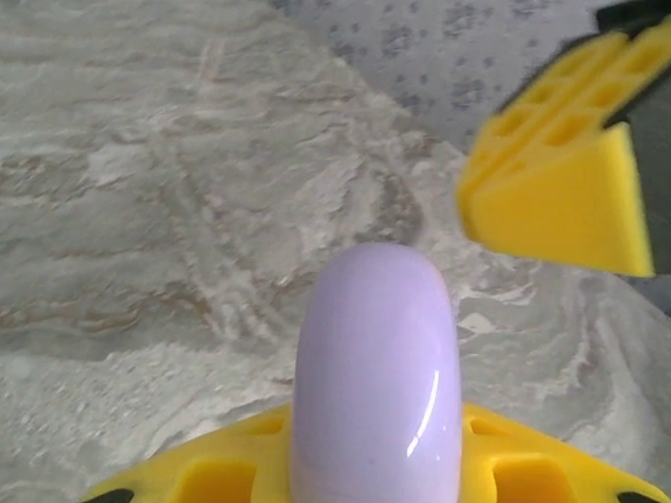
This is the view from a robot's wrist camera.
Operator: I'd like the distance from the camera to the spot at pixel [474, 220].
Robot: The depth is 12.7 centimeters.
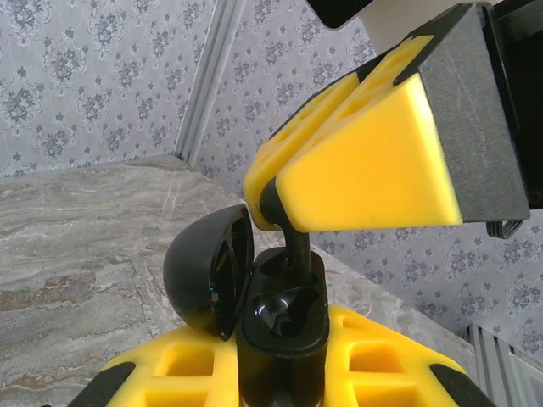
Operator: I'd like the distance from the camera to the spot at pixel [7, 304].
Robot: The depth is 31.8 centimeters.
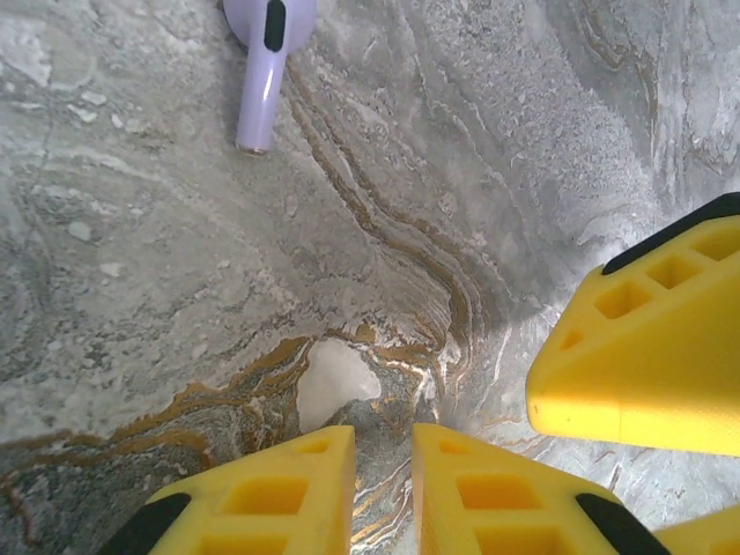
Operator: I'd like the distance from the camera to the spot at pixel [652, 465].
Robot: The depth is 21.2 centimeters.
